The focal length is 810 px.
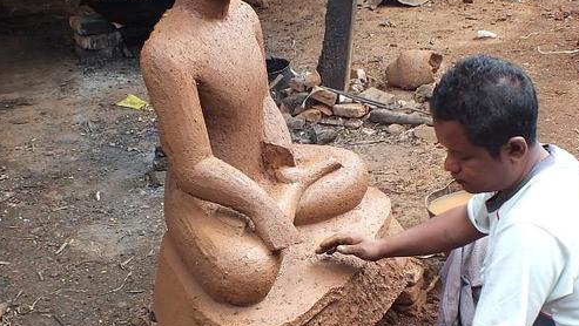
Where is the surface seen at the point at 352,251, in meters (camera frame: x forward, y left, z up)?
(2.71, -0.21, -0.30)

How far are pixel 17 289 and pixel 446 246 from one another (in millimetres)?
2118

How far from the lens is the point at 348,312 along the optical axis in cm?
280

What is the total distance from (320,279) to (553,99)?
339cm

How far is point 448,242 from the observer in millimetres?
2611

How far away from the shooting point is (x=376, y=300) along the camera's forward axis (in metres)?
2.93

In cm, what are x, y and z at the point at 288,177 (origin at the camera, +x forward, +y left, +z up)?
(303, 0, -6)

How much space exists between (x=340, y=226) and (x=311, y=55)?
12.6 feet

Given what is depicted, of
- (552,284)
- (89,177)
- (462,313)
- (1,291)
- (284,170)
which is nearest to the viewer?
(552,284)

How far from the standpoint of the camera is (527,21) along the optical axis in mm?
7230

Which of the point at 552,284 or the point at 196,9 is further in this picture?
the point at 196,9

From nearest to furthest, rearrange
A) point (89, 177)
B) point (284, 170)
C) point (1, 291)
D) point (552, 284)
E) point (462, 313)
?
point (552, 284), point (462, 313), point (284, 170), point (1, 291), point (89, 177)

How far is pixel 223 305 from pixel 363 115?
2.90 meters

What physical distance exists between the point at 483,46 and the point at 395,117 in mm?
1868

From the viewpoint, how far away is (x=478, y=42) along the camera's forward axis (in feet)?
22.3

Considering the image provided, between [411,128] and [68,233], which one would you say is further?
[411,128]

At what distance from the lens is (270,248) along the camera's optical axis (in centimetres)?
260

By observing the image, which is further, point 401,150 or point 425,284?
point 401,150

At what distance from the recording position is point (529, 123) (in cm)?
211

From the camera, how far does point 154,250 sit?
13.2 feet

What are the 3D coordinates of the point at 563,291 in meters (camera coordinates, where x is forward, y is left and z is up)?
(2.16, -0.73, -0.35)

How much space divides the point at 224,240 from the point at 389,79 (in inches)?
140

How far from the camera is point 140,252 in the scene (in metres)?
4.00
